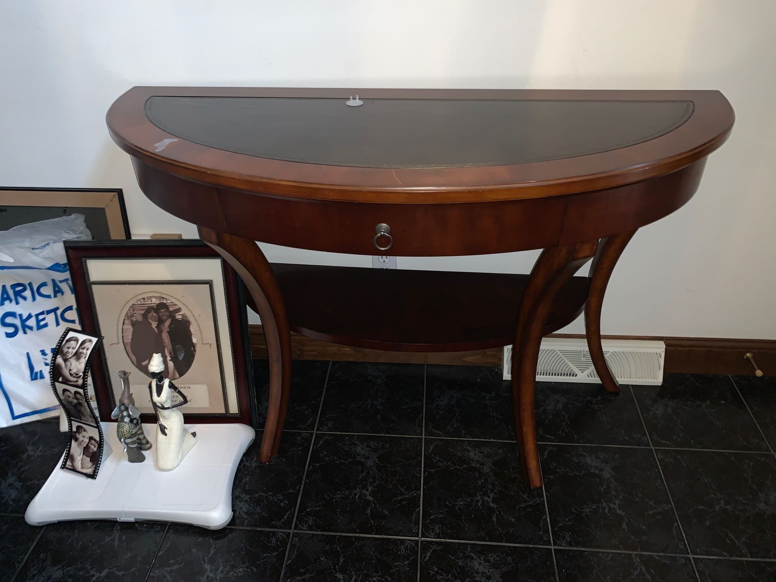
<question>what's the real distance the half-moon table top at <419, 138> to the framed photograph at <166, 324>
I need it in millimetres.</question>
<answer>823</answer>
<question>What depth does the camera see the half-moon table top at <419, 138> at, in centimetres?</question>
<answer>192.4</answer>
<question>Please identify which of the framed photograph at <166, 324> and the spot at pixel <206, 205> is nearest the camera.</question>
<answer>spot at pixel <206, 205></answer>
